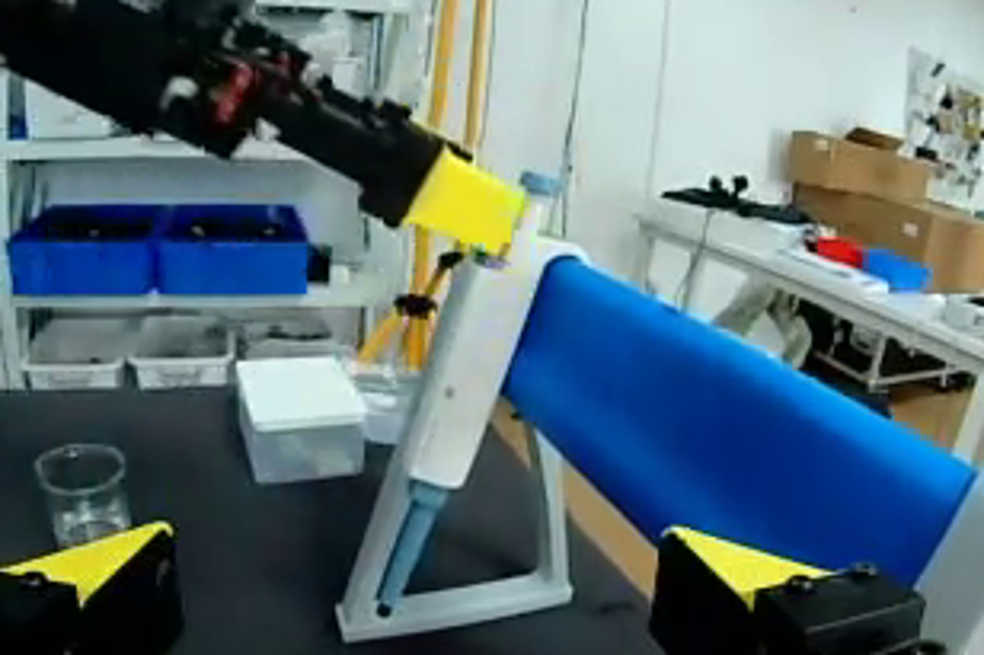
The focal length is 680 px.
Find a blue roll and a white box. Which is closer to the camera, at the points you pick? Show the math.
Blue roll: at (688, 429), depth ~ 19.5 cm
White box: at (298, 400), depth ~ 59.3 cm
Depths: 19.5 < 59.3
Closer: blue roll
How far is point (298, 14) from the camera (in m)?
1.968
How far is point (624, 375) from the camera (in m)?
0.230
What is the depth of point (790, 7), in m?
2.770
